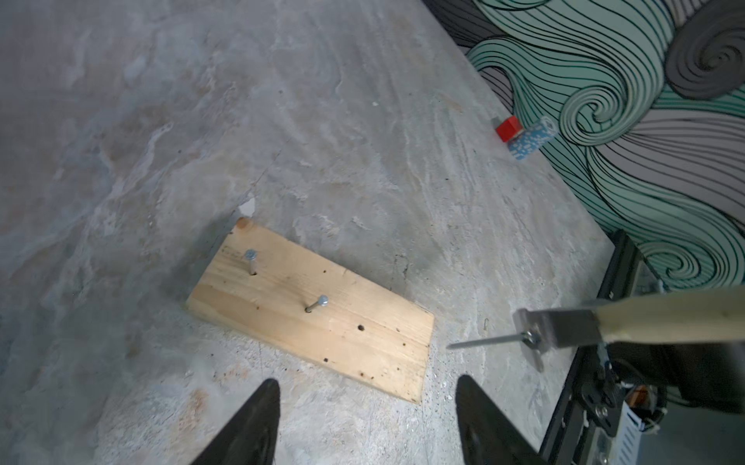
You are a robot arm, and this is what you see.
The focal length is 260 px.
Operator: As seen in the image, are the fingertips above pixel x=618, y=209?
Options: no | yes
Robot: no
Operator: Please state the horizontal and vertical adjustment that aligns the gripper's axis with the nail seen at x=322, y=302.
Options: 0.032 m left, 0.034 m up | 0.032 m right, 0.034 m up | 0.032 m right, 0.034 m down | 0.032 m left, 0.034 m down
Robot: 0.032 m left, 0.034 m down
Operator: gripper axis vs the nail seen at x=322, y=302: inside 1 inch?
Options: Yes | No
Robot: No
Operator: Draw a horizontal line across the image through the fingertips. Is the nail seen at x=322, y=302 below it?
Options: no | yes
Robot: no
